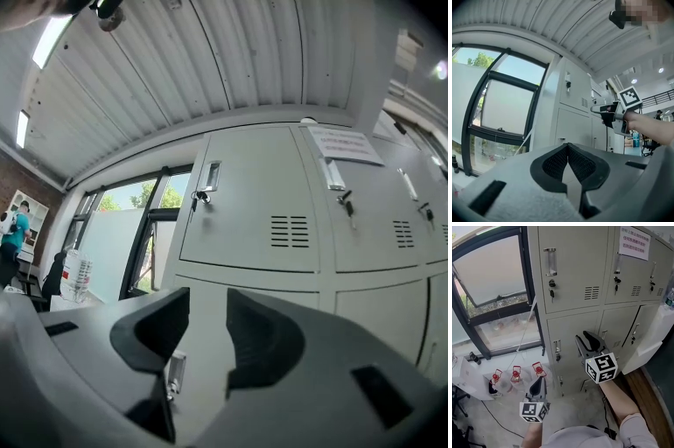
Distance from camera to point <237, 115> minus distance to point <306, 233>: what is it? -> about 822mm
What's the z-distance of point <113, 193> from the camera? -> about 1823mm
For this image, determine the depth of point <147, 216>. -> about 1251mm
Which object lies further away from the lens, point <310, 282> or point <232, 169>? -> point <232, 169>
